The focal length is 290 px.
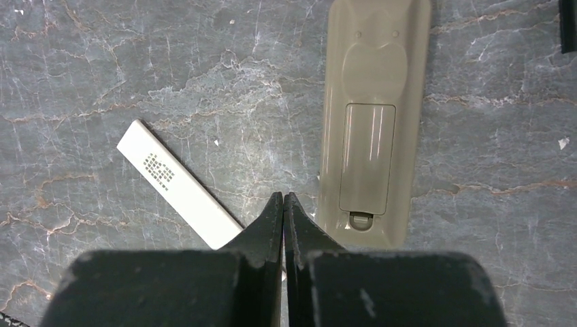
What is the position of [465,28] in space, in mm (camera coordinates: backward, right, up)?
(-147, 90, 69)

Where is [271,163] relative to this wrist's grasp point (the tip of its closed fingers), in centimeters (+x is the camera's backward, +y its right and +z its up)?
(-3.8, -0.8, 1.8)

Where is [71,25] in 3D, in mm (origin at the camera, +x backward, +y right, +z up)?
(-212, -157, 101)

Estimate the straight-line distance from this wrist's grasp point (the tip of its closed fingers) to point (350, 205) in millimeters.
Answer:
35

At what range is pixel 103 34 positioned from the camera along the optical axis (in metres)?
0.206

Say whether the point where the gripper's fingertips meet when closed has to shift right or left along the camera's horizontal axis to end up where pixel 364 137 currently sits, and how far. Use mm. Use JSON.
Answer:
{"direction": "right", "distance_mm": 40}

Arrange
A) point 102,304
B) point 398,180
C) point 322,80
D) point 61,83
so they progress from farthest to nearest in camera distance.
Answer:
point 61,83
point 322,80
point 398,180
point 102,304

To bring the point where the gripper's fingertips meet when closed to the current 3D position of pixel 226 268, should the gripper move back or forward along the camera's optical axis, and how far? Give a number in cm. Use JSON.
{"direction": "back", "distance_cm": 11.6}

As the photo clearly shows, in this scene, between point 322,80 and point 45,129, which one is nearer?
point 322,80

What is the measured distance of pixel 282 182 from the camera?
0.615ft

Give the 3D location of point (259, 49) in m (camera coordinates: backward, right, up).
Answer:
(-0.177, -0.017, 0.069)

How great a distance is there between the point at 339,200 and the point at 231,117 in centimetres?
8.7

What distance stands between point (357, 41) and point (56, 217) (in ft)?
0.909

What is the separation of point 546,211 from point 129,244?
10.80 inches

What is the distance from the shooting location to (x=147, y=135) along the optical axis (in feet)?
0.671

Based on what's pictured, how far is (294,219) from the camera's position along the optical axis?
105 mm

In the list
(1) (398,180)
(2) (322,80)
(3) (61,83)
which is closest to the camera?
(1) (398,180)

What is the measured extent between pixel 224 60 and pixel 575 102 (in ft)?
0.611

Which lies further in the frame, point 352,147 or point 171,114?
point 171,114

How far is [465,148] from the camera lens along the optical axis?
15.6 centimetres

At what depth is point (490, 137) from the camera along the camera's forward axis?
0.498 ft

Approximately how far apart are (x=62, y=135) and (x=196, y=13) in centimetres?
15.0

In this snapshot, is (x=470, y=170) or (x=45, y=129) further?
(x=45, y=129)

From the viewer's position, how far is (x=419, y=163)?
163mm

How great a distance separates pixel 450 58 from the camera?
0.495 ft

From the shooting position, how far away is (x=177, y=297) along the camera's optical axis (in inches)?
1.23

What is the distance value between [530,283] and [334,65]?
157 millimetres
